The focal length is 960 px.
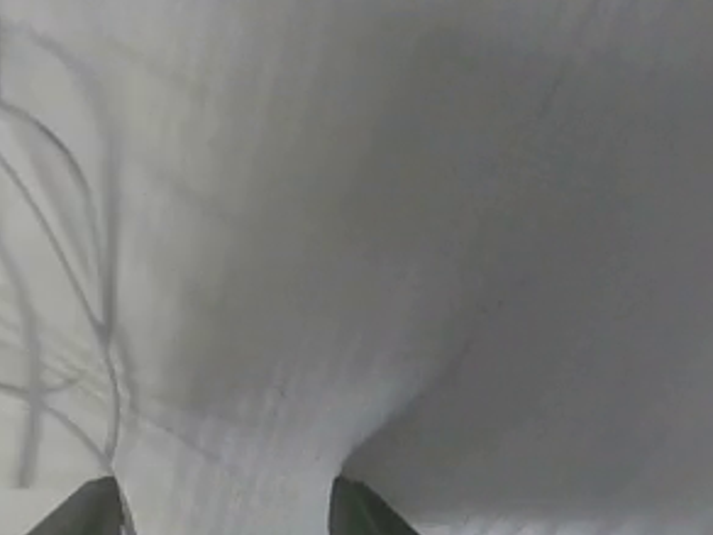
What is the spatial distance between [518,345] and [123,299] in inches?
2.48

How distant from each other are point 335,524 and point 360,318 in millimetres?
30

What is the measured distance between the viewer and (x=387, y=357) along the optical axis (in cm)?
13.6

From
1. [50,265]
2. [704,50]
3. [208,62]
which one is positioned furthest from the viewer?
[50,265]

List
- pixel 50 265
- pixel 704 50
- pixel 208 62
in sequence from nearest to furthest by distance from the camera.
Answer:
pixel 704 50
pixel 208 62
pixel 50 265

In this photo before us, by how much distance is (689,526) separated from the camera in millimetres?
128

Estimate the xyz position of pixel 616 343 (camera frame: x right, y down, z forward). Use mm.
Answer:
(32, 10, 123)

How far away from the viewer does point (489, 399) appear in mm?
133

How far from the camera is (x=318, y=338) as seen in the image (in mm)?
140

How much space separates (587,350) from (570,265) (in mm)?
12

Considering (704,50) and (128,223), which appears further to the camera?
(128,223)

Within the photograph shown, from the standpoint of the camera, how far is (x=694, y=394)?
122 millimetres

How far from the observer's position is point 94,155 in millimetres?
143

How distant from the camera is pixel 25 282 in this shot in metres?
0.158

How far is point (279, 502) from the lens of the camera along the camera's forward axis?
155 mm

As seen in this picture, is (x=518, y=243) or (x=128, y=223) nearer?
(x=518, y=243)

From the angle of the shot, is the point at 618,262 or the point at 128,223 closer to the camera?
the point at 618,262

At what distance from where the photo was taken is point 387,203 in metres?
0.128

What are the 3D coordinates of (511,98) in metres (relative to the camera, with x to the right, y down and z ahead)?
(0.018, -0.019, 0.117)

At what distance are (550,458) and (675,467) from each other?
16 millimetres

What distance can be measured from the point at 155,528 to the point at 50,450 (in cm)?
2.5

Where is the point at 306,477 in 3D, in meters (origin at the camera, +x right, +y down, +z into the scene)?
(-0.008, 0.034, 0.150)
